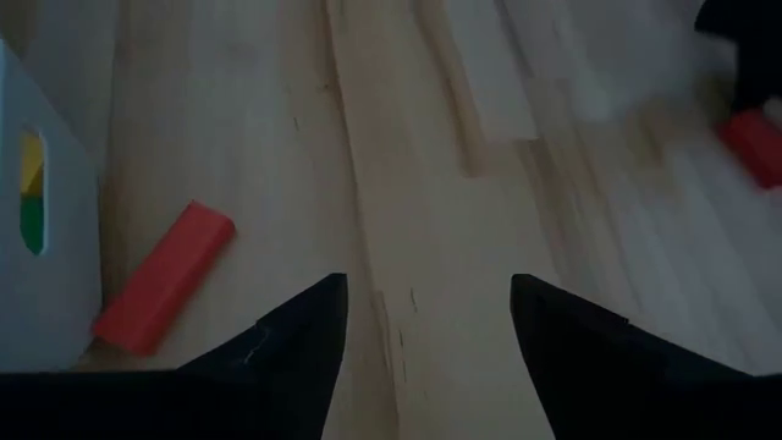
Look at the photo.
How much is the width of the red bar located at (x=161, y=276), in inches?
about 1.1in
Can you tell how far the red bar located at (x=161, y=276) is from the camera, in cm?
about 19.2cm
